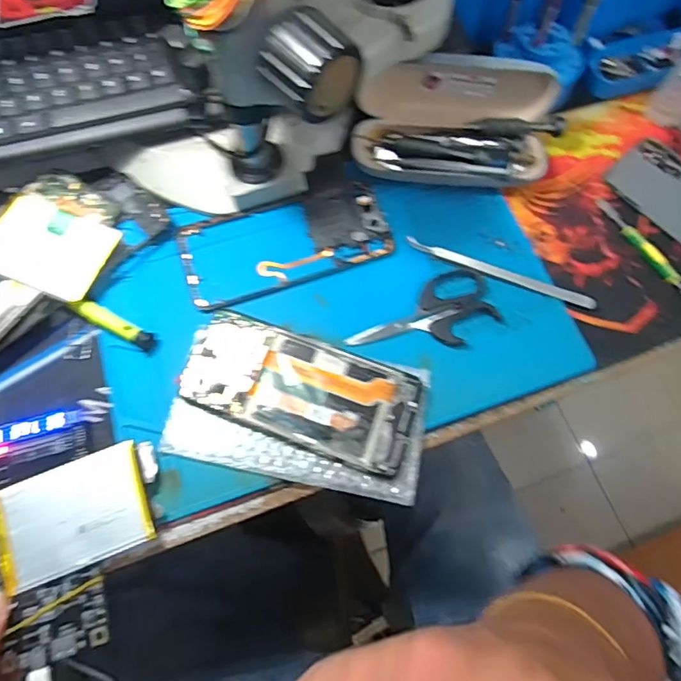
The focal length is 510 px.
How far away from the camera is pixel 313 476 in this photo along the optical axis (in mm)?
350

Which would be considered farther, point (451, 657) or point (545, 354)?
point (545, 354)

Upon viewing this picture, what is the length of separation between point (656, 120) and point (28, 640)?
619 millimetres

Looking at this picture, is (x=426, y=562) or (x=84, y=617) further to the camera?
(x=426, y=562)

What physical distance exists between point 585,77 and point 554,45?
0.168ft

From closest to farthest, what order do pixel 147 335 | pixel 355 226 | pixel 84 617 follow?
pixel 84 617 → pixel 147 335 → pixel 355 226

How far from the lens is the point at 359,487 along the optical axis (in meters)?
0.350

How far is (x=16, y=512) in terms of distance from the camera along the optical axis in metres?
0.329

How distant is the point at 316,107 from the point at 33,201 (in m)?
0.249

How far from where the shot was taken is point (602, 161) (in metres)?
0.440

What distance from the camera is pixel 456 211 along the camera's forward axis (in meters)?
0.419

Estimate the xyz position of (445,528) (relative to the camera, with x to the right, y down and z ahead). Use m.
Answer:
(0.098, 0.173, 0.503)

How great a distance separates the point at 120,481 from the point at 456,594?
315mm

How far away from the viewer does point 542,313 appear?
15.49 inches

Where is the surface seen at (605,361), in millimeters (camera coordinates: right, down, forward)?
(201, 14, 392)

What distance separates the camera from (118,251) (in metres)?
0.387

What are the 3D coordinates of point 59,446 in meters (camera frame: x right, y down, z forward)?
(-0.185, 0.068, 0.342)

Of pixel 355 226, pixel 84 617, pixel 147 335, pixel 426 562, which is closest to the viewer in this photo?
pixel 84 617

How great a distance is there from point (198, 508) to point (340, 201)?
252 mm

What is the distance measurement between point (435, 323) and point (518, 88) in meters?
0.208

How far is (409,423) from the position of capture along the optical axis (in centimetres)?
35.6

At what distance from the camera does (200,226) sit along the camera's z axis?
15.90 inches

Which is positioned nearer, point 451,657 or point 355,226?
point 451,657
